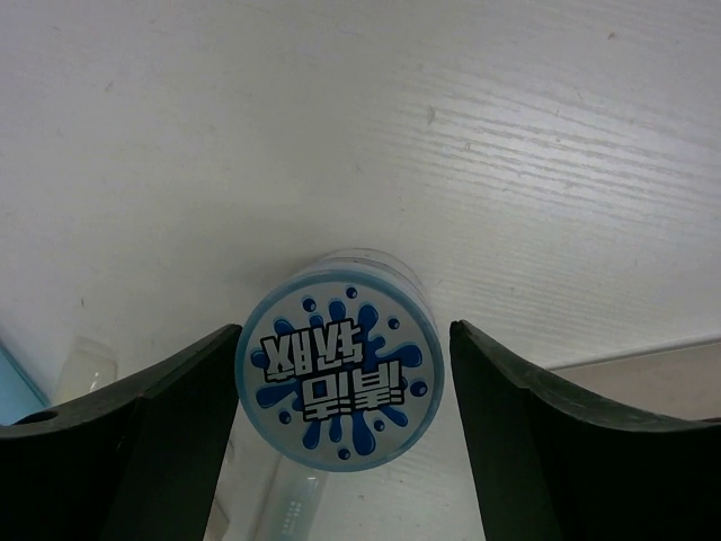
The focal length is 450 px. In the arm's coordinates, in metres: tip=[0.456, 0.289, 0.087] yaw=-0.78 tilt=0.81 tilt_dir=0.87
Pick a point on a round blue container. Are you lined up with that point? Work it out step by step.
Round blue container: pixel (339, 357)
Where the gripper would land if lowered vertically: (347, 331)
Gap right in the picture ~ -0.001 m
Gap up in the picture ~ -0.005 m
Picture right, in the arm's axes = (cos(yaw), sin(yaw)) = (cos(-0.78), sin(-0.78)) = (0.711, -0.703)
Picture up, in the arm's axes = (-sin(yaw), cos(yaw)) = (0.703, 0.711)
Move = gap right * picture right + gap up * picture up = -0.001 * (0.711, -0.703) + (-0.005) * (0.703, 0.711) = (-0.004, -0.003) m
New position = tip + move = (0.456, 0.289) + (-0.004, -0.003) = (0.452, 0.286) m
Distance to move = sqrt((-0.004)**2 + (-0.003)**2) = 0.005 m
Lined up (within 0.02 m)? 0.005 < 0.02, so yes
